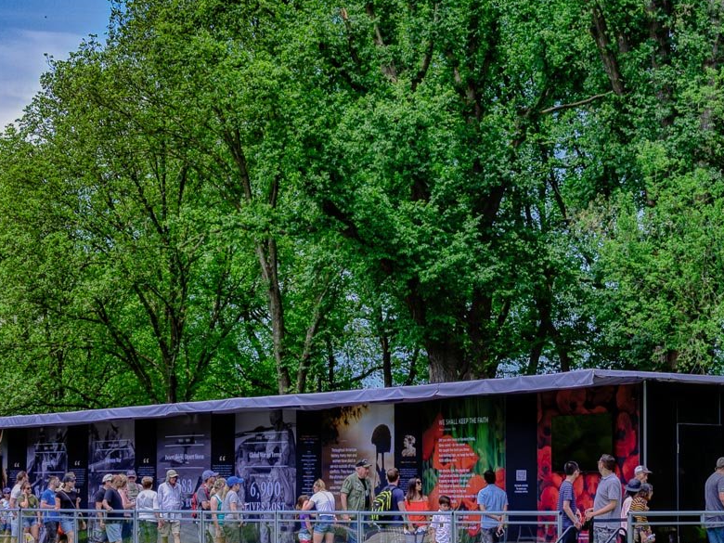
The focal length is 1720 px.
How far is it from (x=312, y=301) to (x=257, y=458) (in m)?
19.3

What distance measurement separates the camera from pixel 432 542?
73.9 ft

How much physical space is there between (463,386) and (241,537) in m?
4.01

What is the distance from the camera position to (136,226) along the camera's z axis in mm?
50622

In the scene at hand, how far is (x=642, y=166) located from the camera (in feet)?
116

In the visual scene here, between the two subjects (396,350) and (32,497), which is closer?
(32,497)

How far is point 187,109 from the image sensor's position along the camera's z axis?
1819 inches

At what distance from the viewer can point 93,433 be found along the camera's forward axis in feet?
119

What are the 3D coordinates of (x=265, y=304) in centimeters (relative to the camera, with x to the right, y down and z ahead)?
(-295, 101, 5241)

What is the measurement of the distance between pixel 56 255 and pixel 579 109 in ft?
53.5

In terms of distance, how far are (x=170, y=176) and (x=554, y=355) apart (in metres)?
13.8

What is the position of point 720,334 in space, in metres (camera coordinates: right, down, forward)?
(6.92, 1.21, 33.33)

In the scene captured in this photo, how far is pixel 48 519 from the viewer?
3086 centimetres

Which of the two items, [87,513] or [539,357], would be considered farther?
[539,357]

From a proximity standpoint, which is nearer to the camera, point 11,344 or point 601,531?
point 601,531

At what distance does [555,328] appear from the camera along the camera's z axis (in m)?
42.2

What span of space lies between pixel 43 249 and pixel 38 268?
1.92ft

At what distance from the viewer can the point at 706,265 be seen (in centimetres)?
3353

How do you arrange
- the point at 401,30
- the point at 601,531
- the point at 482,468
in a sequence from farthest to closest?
the point at 401,30, the point at 482,468, the point at 601,531

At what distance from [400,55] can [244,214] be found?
17.8ft

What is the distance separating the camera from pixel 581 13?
124 feet

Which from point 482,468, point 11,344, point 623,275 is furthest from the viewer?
point 11,344

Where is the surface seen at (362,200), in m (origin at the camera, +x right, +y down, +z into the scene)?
(0.01, -1.65, 40.16)
